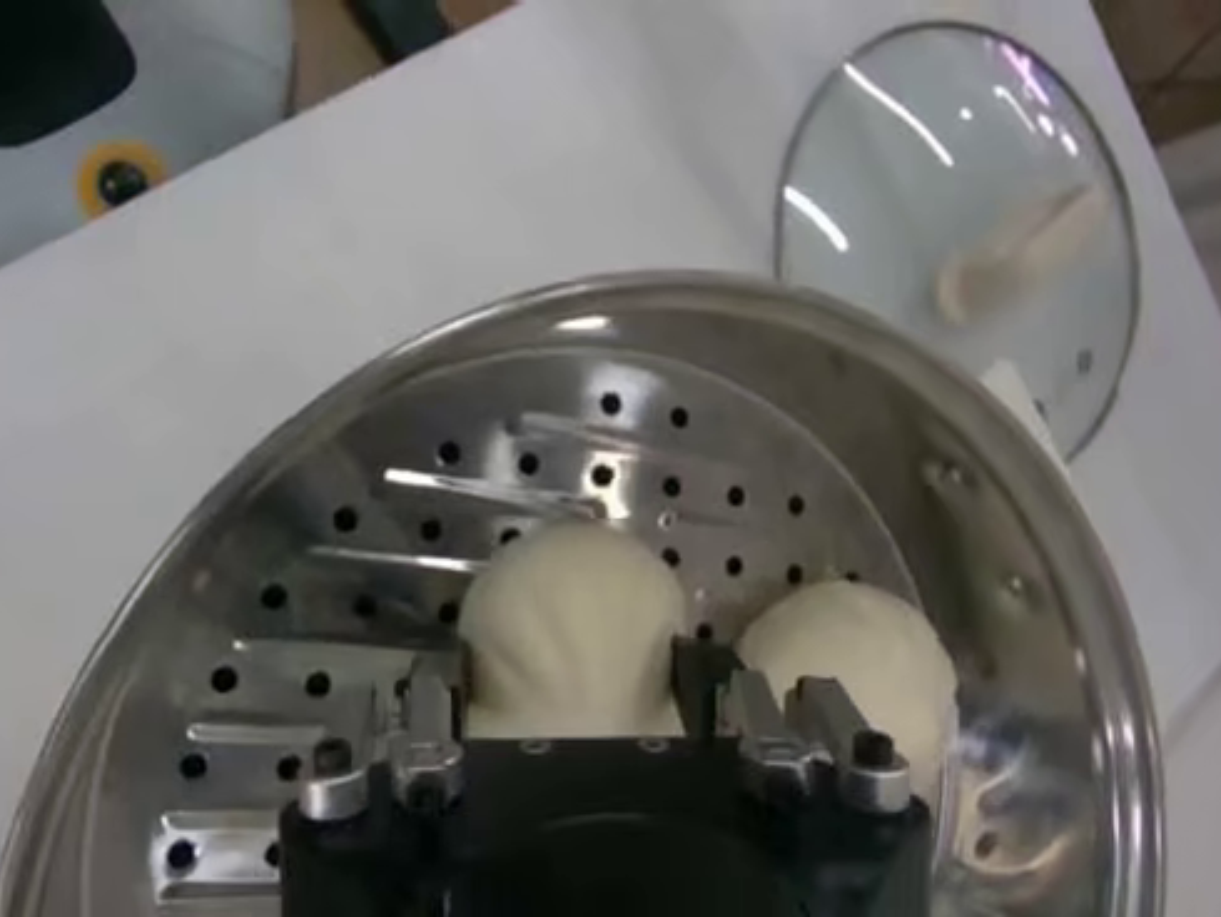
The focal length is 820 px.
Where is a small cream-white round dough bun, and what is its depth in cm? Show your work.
Position in the image: (838, 631)
Opposite edges: (777, 604), (953, 729)
Size in the image = sqrt((953 - 777)^2 + (729 - 604)^2) = 216 px
Actual size ≈ 6.4 cm
Depth = focal length * actual size / size in the image = 820 * 6.4 / 216 = 24.3 cm
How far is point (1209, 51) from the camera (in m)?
1.449
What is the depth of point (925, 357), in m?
0.207
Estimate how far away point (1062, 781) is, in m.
0.251
